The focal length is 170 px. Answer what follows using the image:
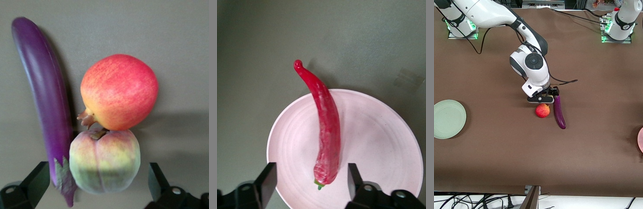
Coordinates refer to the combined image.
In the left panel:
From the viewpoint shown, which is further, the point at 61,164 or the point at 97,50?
the point at 97,50

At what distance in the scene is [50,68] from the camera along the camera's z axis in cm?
19.3

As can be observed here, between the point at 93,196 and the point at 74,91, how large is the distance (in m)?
0.148

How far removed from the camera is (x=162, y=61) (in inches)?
7.90

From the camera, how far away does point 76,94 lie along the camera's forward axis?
0.738 feet

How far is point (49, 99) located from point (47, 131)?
0.119 ft

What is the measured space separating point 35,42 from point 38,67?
0.030 meters

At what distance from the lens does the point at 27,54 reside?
190mm

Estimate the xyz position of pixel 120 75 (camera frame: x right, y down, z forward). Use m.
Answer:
(0.013, -0.023, 0.139)

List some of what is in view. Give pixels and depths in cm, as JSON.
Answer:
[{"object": "purple eggplant", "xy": [45, 95], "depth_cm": 19.0}, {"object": "red apple", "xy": [119, 91], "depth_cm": 13.7}]

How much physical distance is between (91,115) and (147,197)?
14.6 centimetres

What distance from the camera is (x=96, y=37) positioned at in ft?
0.703

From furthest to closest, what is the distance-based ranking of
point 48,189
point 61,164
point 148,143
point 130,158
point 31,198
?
point 48,189 → point 148,143 → point 61,164 → point 130,158 → point 31,198

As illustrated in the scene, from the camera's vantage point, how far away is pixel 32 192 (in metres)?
0.120

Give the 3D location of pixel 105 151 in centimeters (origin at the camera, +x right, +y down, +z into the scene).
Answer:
(0.1, 4.2, 15.1)

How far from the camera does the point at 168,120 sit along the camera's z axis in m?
0.205

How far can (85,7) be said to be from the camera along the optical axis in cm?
21.5

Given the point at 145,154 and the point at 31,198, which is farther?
the point at 145,154
